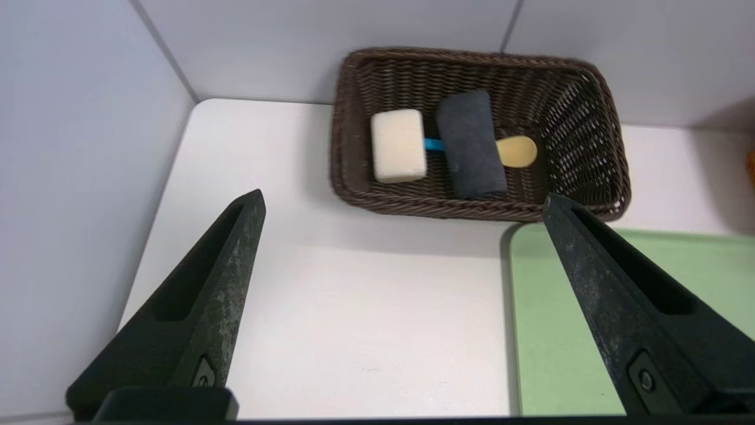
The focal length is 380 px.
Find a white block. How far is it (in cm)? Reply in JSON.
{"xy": [399, 145], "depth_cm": 46.0}
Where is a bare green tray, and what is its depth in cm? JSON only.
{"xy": [554, 339], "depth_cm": 40.4}
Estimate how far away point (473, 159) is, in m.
0.437
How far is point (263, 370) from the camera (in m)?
0.393
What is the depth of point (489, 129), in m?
0.443
